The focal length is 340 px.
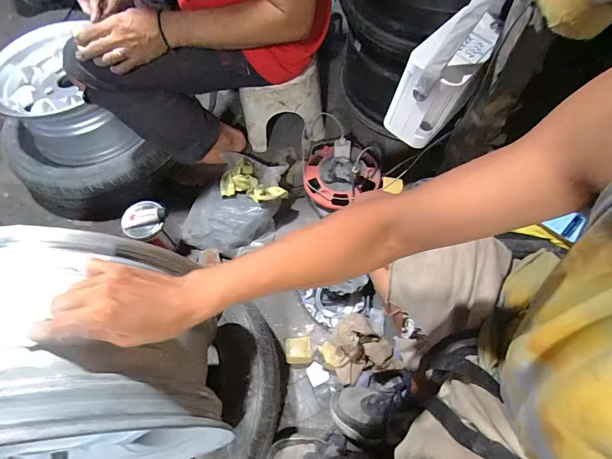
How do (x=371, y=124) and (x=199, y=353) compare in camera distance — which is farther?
(x=371, y=124)

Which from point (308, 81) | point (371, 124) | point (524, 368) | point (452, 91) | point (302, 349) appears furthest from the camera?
point (371, 124)

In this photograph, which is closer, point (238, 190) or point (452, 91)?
point (452, 91)

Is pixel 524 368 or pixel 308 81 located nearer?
pixel 524 368

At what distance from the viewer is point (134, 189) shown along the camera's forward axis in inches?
36.44

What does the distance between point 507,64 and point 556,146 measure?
0.351 meters

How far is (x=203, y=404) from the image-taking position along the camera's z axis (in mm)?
429

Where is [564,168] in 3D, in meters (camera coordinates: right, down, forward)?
(0.181, -0.043, 0.240)

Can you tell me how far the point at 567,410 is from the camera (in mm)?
245

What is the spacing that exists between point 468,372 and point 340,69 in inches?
38.75

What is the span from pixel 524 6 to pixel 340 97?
2.350ft

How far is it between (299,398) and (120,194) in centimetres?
69.1

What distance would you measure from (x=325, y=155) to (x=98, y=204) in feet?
2.064

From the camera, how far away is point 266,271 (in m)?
0.364

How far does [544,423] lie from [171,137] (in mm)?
867

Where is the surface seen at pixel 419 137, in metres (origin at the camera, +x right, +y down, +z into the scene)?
(0.212, -0.173, 0.640)

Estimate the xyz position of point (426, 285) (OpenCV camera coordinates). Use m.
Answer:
(0.202, 0.094, 0.574)

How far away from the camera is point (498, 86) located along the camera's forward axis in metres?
0.551

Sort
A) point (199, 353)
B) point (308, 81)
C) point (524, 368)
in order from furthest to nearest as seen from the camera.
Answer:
point (308, 81) > point (199, 353) > point (524, 368)

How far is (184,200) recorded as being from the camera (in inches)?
39.82

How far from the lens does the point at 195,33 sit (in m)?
0.615

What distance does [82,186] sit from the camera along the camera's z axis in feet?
2.836

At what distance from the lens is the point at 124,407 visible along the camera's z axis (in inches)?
13.39
